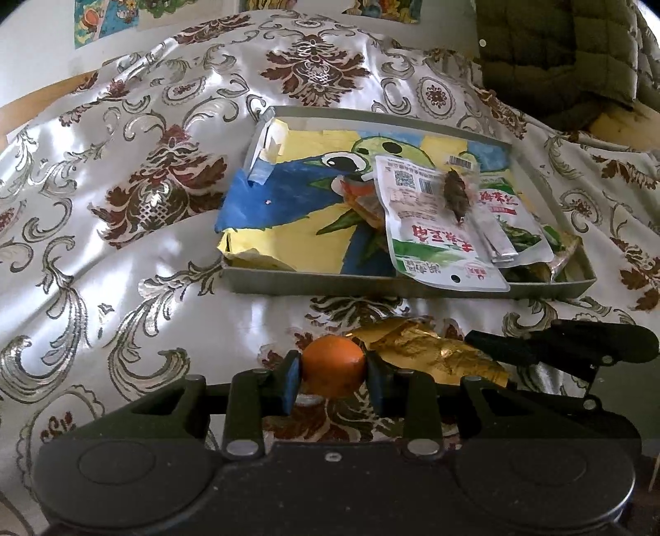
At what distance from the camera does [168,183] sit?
0.277 meters

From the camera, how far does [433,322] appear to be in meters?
0.226

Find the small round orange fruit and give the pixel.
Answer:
[333,366]

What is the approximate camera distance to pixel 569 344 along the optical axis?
0.147 m

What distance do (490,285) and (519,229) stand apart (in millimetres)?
87

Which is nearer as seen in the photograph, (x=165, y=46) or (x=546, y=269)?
(x=546, y=269)

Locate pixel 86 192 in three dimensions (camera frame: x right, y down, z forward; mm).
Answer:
(-278, -102, 254)

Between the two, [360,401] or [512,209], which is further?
[512,209]

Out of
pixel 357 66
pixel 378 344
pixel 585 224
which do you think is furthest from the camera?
pixel 357 66

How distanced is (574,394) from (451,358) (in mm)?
120

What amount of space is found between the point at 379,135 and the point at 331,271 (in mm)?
224

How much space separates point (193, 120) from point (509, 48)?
676 millimetres

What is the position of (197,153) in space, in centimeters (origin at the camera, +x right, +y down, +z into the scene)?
(-15.1, -14.5, 29.9)

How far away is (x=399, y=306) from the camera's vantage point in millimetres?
232

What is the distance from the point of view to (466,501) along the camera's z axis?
0.041m

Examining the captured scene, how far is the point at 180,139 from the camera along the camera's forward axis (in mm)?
302

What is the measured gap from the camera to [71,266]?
18.5 centimetres

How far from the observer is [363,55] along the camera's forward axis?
1.290ft
